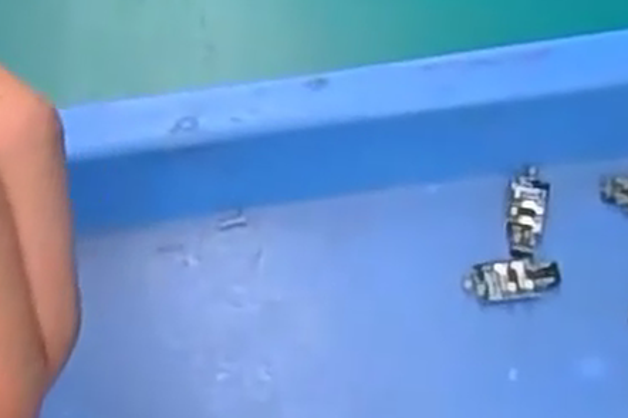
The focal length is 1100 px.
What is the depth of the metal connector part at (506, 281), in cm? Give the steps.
Opposite edges: (463, 285), (561, 274)
True size ≈ 2.8 cm
Size in pixels = √((561 − 463)² + (285 − 274)²) = 99 px
Depth = focal length × true size ÷ size in pixels = 1100 × 2.8 ÷ 99 = 31.1 cm
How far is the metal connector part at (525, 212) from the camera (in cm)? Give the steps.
Opposite edges: (529, 167), (523, 256)
True size ≈ 2.6 cm
Size in pixels = √((529 − 523)² + (256 − 167)²) = 89 px
Depth = focal length × true size ÷ size in pixels = 1100 × 2.6 ÷ 89 = 32.1 cm
